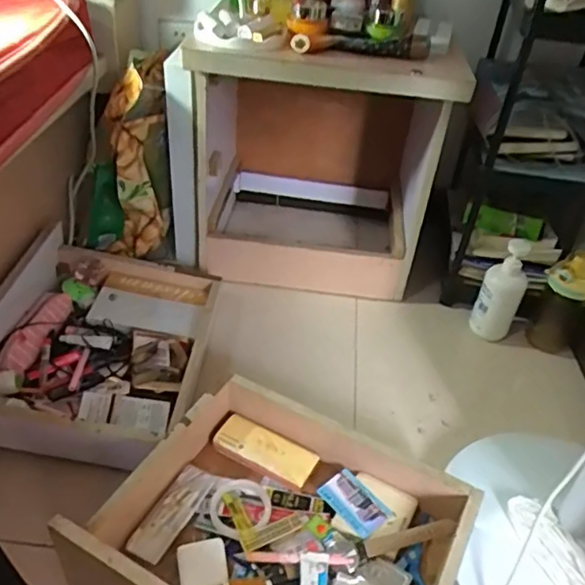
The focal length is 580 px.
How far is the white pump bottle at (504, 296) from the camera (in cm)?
106.8
